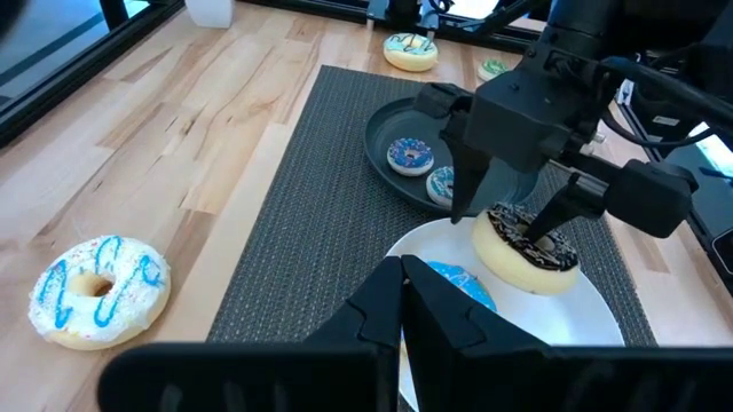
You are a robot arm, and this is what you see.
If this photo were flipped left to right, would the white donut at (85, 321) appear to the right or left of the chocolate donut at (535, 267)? Right
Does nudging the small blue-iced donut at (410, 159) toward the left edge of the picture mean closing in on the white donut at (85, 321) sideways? Yes
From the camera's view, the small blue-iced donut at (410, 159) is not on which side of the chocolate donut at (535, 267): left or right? Right
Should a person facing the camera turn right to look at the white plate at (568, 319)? No
